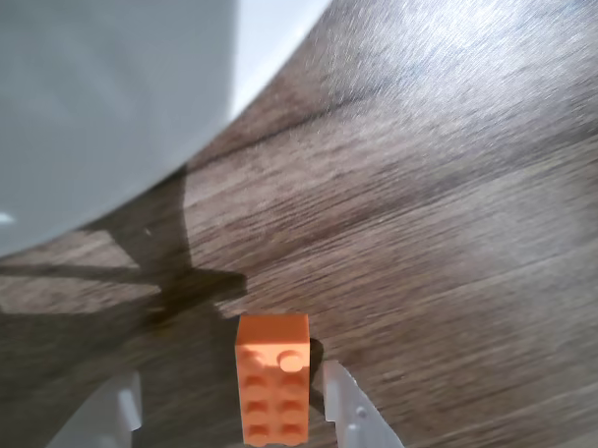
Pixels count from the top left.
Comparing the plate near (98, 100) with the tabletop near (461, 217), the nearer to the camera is the plate.
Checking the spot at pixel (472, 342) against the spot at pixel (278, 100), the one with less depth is the spot at pixel (278, 100).
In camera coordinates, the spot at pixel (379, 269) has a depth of 0.091 m.
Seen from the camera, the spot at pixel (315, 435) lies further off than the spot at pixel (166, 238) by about 0.025 m.
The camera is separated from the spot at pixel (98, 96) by 0.057 m.
